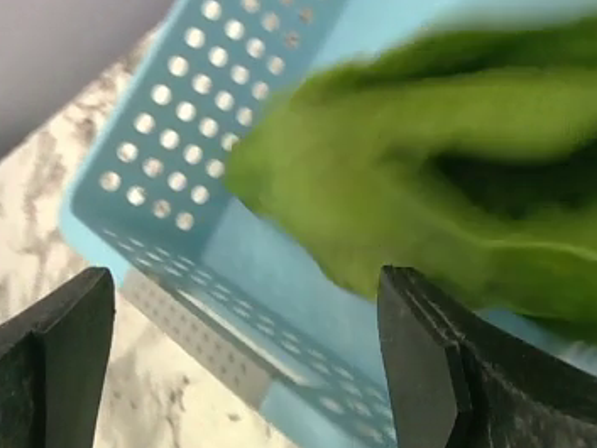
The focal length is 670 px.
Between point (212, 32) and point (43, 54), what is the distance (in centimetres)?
24.2

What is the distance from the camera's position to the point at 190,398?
314mm

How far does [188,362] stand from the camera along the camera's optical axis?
1.058 ft

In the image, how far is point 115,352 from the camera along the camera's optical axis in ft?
1.16

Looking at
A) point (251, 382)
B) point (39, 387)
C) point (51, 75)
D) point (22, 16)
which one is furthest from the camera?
point (51, 75)

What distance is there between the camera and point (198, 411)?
1.012ft

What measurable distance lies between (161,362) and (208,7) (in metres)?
0.17

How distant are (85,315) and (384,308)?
0.204ft

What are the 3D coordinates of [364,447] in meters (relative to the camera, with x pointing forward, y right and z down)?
(0.167, 0.016, 0.055)

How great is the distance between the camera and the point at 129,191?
29.7cm

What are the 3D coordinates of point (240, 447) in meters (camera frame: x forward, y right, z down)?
(0.288, -0.025, 0.095)

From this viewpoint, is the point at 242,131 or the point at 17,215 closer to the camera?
the point at 242,131

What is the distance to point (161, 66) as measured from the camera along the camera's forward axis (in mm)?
288

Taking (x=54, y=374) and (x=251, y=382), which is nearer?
(x=54, y=374)

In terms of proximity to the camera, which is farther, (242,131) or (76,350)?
(242,131)

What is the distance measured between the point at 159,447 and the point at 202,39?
7.47 inches

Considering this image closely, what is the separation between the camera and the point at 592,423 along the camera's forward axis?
6.1 cm

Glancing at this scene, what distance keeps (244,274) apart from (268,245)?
0.059ft

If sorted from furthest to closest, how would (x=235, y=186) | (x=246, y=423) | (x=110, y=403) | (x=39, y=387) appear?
1. (x=110, y=403)
2. (x=235, y=186)
3. (x=246, y=423)
4. (x=39, y=387)

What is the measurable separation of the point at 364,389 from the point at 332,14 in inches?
7.49

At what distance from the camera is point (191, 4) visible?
0.944ft

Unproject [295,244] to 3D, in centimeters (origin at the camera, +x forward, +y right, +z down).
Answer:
(30.8, -0.2, 0.9)

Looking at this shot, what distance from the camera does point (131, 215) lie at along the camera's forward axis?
30.0 cm
